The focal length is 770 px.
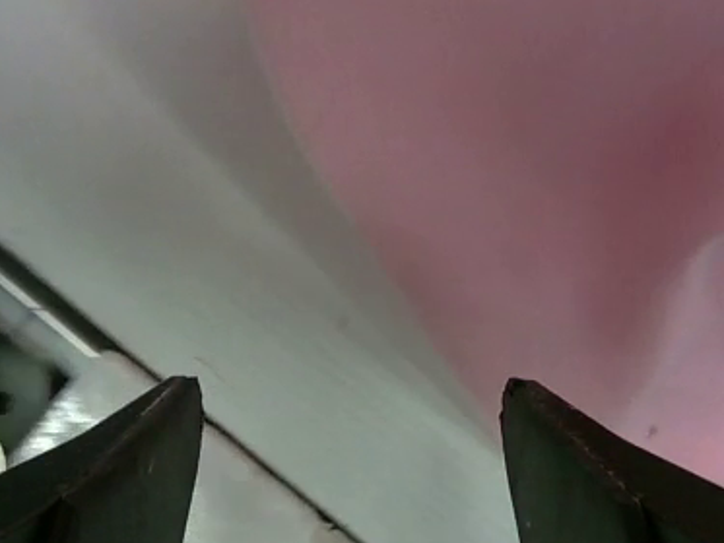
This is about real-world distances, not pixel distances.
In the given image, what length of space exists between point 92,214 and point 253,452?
0.244 feet

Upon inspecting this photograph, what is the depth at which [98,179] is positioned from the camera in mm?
197

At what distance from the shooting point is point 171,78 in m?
0.20

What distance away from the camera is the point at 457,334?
7.80 inches

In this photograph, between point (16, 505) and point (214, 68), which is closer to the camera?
point (16, 505)

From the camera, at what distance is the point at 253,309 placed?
197 millimetres

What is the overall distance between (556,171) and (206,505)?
125 millimetres

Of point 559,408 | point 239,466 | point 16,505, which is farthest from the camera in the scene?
point 239,466

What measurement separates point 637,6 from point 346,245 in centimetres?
9.8

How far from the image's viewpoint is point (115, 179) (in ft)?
0.65

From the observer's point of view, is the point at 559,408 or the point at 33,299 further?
the point at 33,299

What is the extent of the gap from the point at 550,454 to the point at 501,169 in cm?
10.4

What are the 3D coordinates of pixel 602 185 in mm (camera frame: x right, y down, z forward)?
(62, -22, 200)

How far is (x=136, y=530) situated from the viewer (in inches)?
4.19

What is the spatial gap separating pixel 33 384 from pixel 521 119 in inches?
5.67

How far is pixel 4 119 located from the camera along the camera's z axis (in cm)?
19.6

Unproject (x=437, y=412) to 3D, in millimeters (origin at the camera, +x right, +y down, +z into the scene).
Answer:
(19, 36, 198)

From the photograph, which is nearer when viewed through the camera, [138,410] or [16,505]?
[16,505]

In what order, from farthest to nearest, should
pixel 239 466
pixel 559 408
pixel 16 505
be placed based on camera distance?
pixel 239 466, pixel 559 408, pixel 16 505

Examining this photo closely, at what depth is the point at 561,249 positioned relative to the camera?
19.9 centimetres

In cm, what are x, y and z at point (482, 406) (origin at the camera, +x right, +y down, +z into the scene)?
(3.1, 3.5, 19.8)

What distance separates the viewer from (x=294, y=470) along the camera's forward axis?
19.6 cm
